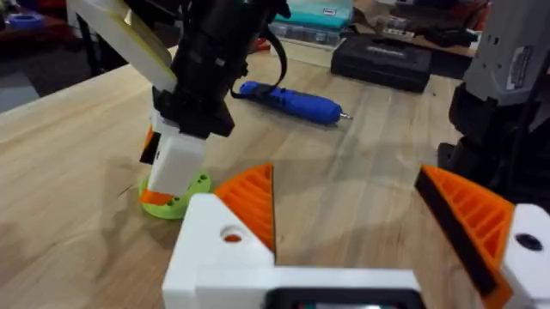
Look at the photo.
What depth does the camera see the black case near column 383, row 59 at?
771 mm
Guess how far the screwdriver near column 292, row 101 is from the lens.
588 mm
Depth reading at pixel column 366, row 223?
389 mm
How far off is pixel column 442, row 49 from whoever took this picture?
1098 mm
Camera-to-pixel column 187, row 234 range?
107 mm
Assess if pixel column 363, row 204 is at a larger distance from the camera than pixel column 238, row 12.
yes
Please give distance of pixel column 366, row 223 from the screwdriver near column 292, row 101.
284 mm
